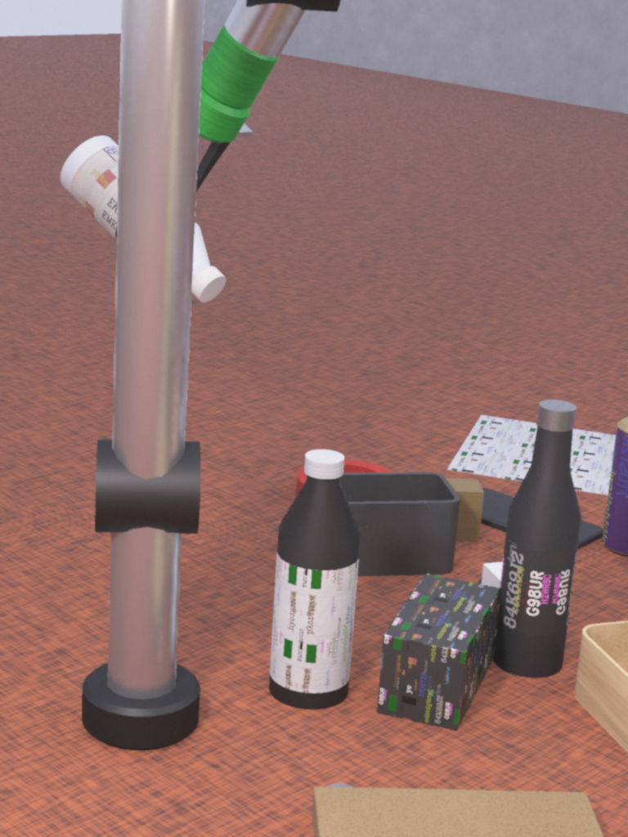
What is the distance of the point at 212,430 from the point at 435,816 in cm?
84.8

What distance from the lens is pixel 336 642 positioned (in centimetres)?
122.5

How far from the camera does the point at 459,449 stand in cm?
183.8

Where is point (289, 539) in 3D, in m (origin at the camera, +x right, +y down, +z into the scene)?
(-0.019, 0.093, 1.202)

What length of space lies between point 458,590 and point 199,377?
808mm

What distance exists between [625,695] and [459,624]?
0.457ft

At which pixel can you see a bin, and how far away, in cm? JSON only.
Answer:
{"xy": [403, 524], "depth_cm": 147.3}

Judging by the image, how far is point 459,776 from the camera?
115.8cm

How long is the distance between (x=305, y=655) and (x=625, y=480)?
0.46 meters

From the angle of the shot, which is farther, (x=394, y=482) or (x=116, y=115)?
(x=116, y=115)

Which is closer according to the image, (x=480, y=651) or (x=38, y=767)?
(x=38, y=767)

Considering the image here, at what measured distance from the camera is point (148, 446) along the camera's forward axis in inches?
43.14

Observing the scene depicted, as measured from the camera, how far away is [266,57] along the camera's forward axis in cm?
128.5

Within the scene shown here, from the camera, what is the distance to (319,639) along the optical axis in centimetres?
121.9

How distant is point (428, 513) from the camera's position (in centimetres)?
147.4

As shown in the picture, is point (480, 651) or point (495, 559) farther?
point (495, 559)

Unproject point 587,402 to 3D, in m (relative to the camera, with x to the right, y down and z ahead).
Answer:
(0.356, -0.021, 2.039)

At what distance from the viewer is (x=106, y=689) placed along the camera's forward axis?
117.8 centimetres
